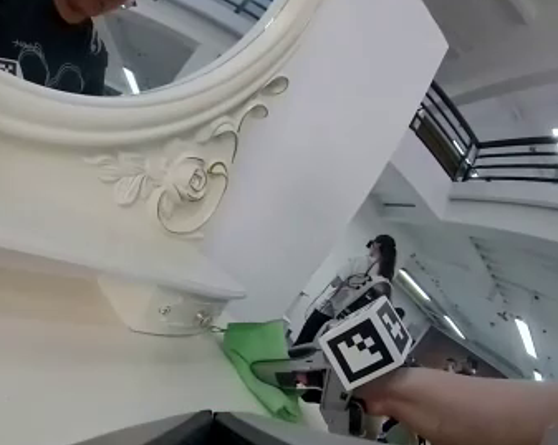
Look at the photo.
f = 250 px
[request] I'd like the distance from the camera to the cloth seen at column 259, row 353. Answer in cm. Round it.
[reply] 32 centimetres
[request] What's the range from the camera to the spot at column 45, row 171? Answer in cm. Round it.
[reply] 19 centimetres
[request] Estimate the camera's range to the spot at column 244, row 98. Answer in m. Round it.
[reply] 0.36 metres
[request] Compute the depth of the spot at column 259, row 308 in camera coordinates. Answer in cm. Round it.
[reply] 70 centimetres
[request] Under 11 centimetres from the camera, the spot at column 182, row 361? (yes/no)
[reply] no
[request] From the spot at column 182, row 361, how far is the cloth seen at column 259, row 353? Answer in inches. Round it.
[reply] 5 inches
